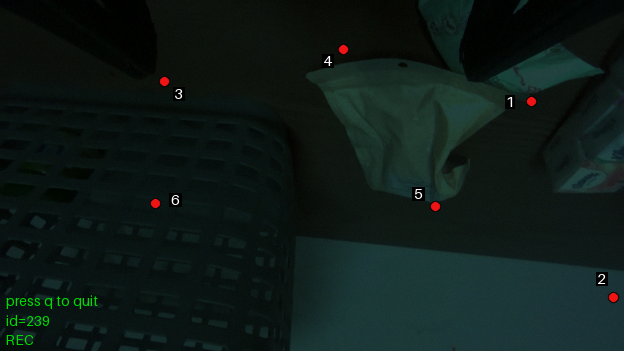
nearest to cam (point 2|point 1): point 1
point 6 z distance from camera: 24.9 cm
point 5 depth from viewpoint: 47.6 cm
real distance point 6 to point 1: 34.4 cm
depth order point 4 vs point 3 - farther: point 3
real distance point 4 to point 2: 67.8 cm
